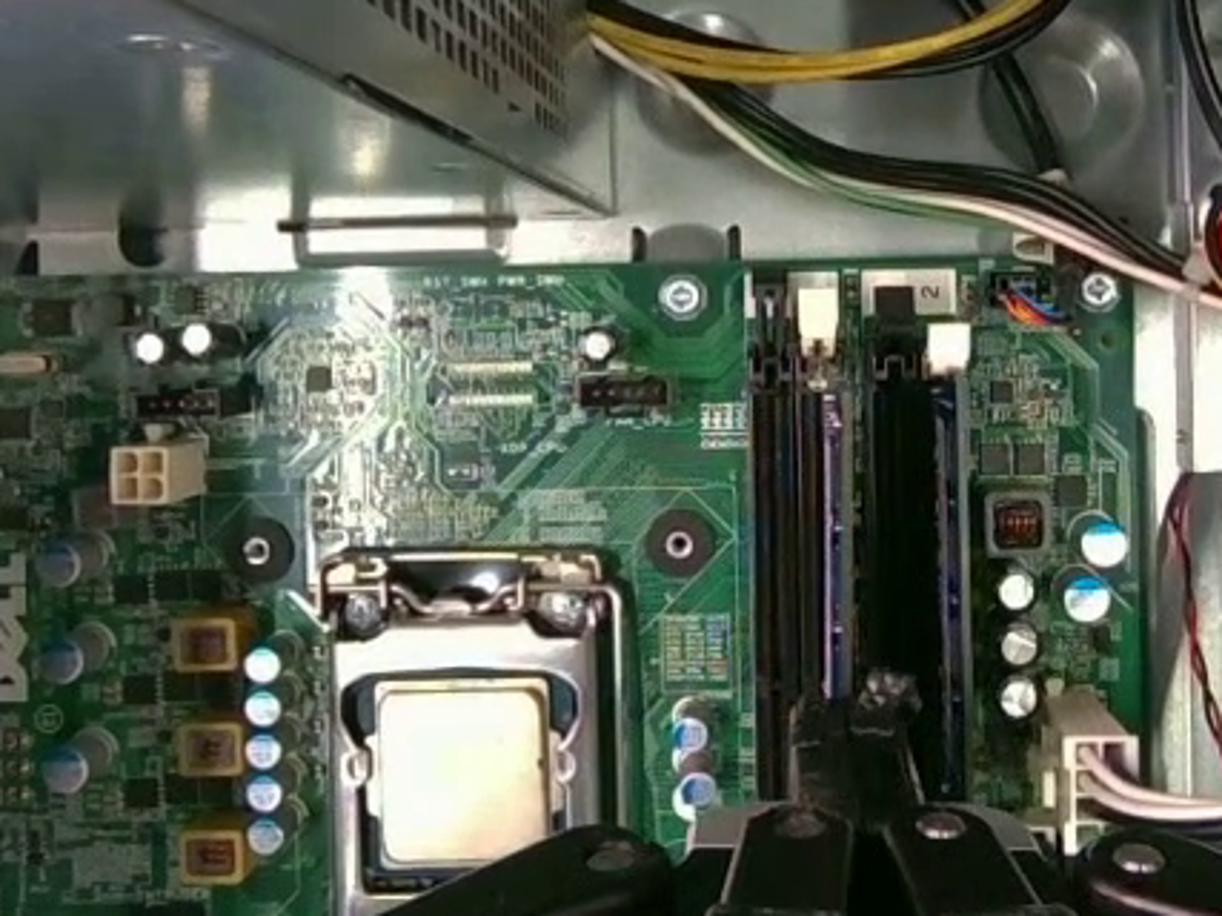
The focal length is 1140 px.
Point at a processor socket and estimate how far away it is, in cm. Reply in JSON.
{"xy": [476, 659], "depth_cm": 19.4}
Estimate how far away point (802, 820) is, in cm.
10.8
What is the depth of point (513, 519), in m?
0.199
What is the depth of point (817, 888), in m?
0.091
